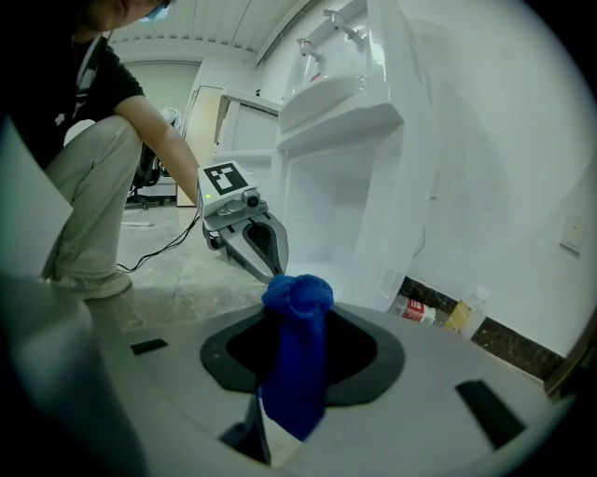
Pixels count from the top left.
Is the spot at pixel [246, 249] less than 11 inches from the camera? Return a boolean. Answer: true
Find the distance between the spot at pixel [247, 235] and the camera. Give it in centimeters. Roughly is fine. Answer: 20 centimeters
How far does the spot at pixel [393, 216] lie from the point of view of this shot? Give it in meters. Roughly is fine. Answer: 0.15 meters
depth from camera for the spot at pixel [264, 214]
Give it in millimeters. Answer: 224 millimeters
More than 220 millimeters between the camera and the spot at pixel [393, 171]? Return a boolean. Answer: false
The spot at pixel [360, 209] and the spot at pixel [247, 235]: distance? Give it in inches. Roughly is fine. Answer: 12 inches
